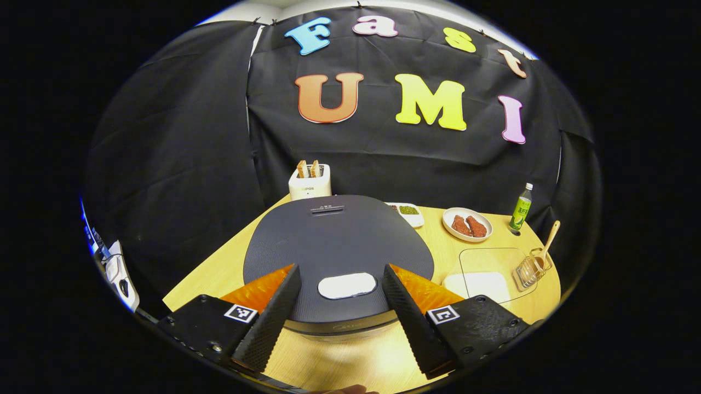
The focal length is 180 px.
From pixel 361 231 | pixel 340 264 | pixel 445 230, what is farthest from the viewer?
pixel 445 230

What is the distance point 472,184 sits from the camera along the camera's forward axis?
2.278 ft

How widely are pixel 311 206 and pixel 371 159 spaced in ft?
1.74

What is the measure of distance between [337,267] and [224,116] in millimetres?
877

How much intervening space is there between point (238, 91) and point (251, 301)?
96.9 cm

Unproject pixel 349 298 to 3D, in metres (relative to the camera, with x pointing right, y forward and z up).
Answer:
(0.000, 0.118, -0.088)

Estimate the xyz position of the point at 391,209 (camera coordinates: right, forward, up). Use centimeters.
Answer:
(6.1, 24.8, -1.5)

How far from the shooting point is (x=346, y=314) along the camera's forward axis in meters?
0.10

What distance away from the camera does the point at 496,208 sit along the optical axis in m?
0.71

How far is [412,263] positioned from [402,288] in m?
0.06

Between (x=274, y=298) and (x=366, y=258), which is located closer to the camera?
(x=274, y=298)

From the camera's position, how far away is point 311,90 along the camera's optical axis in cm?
61.8

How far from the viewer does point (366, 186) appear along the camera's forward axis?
2.546 feet

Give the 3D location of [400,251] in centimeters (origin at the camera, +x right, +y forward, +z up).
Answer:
(5.2, 16.9, -6.1)

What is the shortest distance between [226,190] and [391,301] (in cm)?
88.6

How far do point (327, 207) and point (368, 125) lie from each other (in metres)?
0.56

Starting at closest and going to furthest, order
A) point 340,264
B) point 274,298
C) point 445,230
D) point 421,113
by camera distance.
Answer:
point 274,298 < point 340,264 < point 445,230 < point 421,113

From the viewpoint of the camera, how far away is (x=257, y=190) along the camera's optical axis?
0.87 m

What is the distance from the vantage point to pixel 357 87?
594 mm

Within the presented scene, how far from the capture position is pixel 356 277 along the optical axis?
0.14 m

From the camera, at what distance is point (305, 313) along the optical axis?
10.3 cm

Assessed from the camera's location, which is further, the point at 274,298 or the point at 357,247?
the point at 357,247
